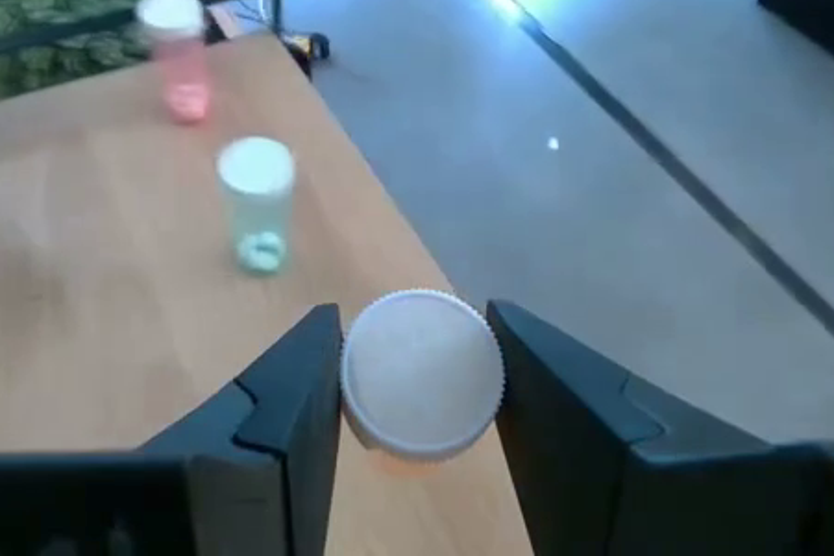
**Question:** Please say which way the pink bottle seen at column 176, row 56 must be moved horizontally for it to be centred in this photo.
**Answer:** right

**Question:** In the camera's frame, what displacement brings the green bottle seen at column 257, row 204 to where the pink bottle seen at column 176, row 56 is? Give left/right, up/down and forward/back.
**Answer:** 5 centimetres to the left, 7 centimetres up, 6 centimetres forward

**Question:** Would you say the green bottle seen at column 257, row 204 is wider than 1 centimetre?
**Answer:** yes

